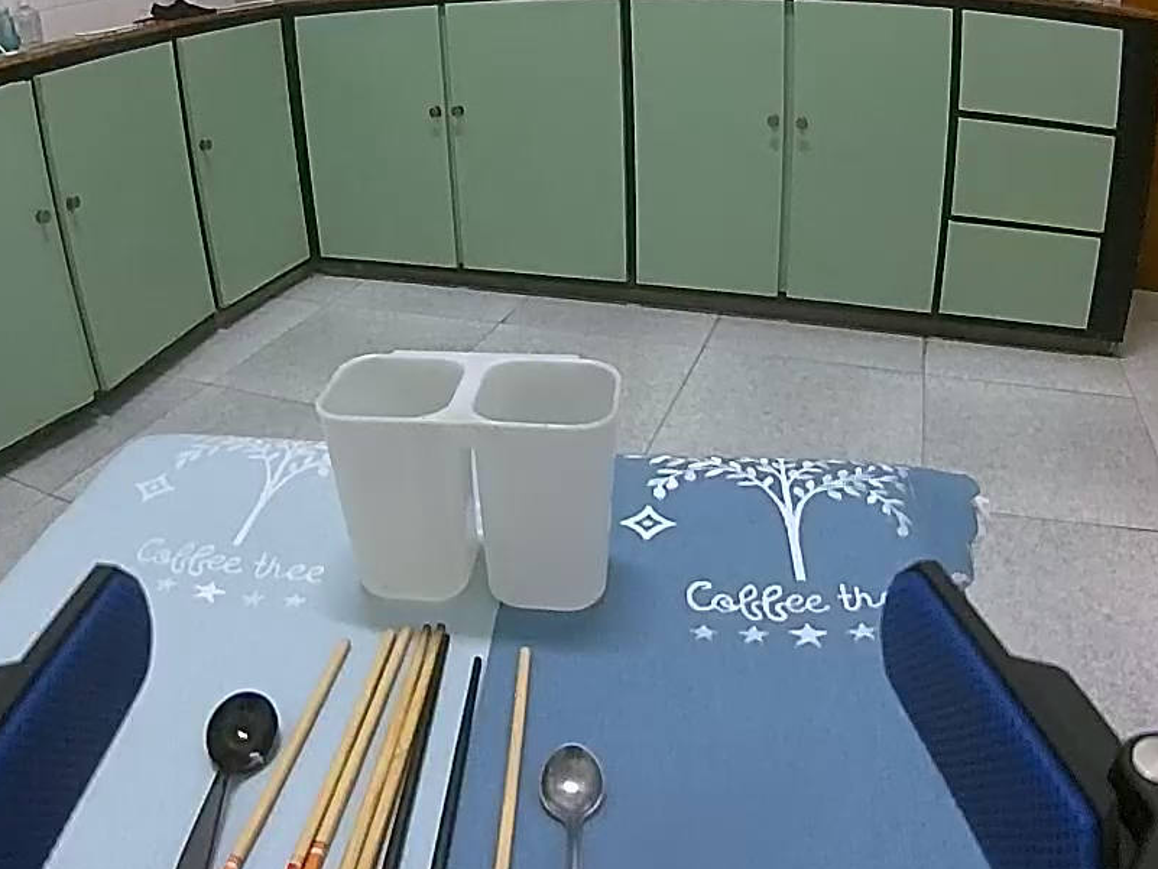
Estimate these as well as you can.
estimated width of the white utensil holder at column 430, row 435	5.6 inches
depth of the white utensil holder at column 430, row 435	16.9 inches
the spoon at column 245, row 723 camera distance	15.0 inches
